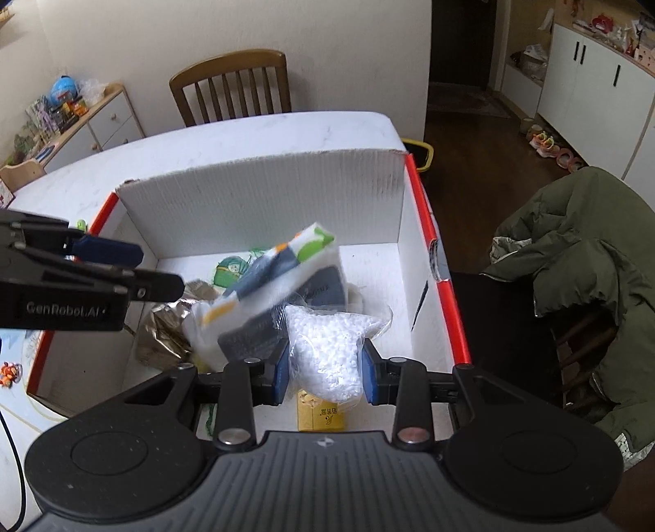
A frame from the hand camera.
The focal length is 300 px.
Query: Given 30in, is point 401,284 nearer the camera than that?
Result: yes
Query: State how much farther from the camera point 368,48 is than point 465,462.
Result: 34.6in.
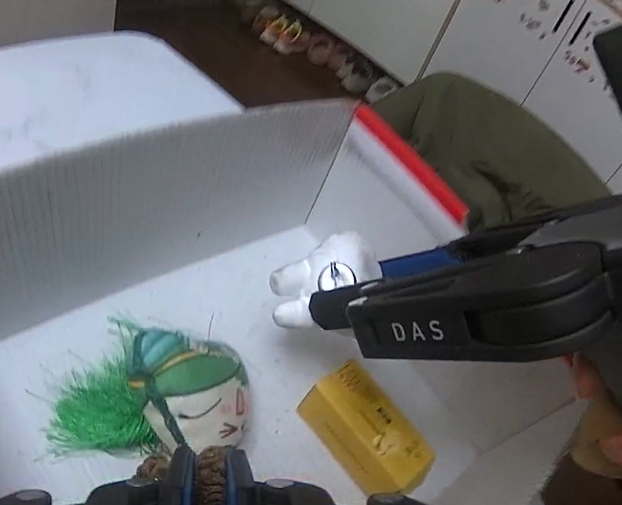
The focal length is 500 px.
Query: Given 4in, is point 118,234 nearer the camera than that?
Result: no
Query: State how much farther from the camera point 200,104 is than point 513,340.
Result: 11.9in.
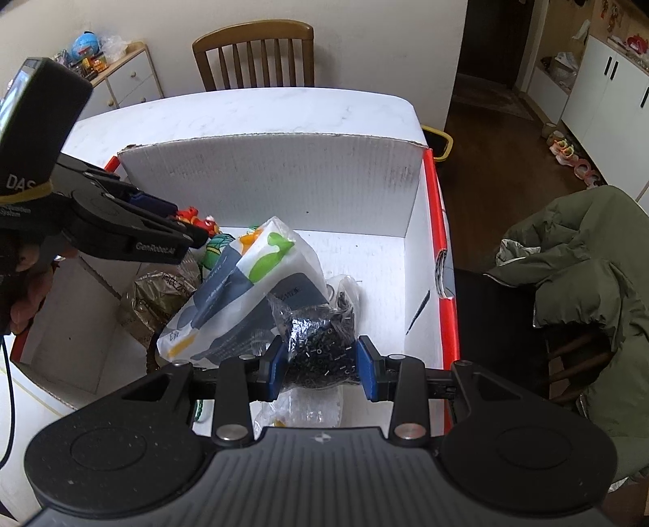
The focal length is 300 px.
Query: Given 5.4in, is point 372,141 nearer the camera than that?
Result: no
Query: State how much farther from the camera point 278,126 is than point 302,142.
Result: 7.6in.
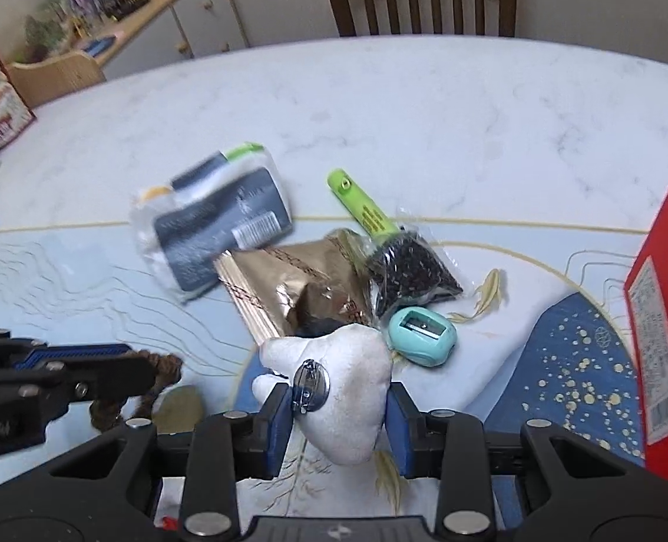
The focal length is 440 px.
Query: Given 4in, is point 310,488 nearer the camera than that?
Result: no
